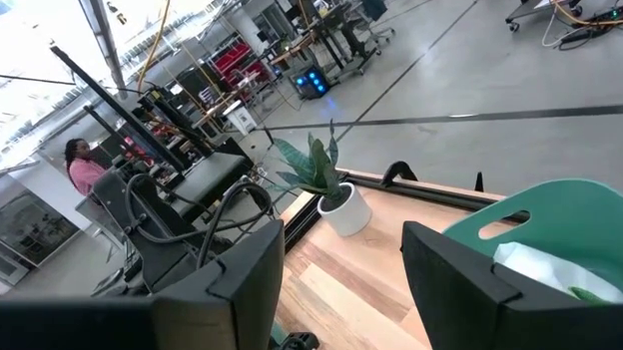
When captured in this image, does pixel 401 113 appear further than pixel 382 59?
No

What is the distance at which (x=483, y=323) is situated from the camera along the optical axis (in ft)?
0.203

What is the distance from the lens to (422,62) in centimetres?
389.9

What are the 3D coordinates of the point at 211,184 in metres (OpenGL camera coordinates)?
(-0.363, -0.036, -1.180)

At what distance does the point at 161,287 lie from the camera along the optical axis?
0.362m

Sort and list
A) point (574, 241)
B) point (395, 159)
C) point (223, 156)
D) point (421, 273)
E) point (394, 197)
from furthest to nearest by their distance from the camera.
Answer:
point (395, 159) > point (223, 156) > point (394, 197) > point (574, 241) > point (421, 273)

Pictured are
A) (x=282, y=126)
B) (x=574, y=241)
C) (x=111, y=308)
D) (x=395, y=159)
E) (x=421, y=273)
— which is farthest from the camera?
(x=282, y=126)

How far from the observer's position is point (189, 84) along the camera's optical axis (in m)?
5.294

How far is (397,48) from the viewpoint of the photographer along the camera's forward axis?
4.998m

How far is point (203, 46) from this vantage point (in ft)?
17.245

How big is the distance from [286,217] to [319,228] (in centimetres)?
16.3

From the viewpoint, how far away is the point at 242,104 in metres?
5.790

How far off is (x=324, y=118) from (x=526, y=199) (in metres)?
4.243

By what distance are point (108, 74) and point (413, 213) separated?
16.295 ft

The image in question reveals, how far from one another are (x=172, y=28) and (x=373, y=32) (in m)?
3.397

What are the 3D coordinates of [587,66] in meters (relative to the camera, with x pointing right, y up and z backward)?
(1.802, 0.711, -2.099)

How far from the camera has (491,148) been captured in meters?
2.040

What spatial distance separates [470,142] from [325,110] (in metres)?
2.818

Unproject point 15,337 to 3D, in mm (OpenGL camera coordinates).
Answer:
(-32, -18, -35)

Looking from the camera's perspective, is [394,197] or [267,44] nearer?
[394,197]

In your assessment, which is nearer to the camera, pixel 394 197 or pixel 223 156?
pixel 394 197

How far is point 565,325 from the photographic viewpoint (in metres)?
0.044

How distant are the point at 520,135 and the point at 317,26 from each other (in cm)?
368.0
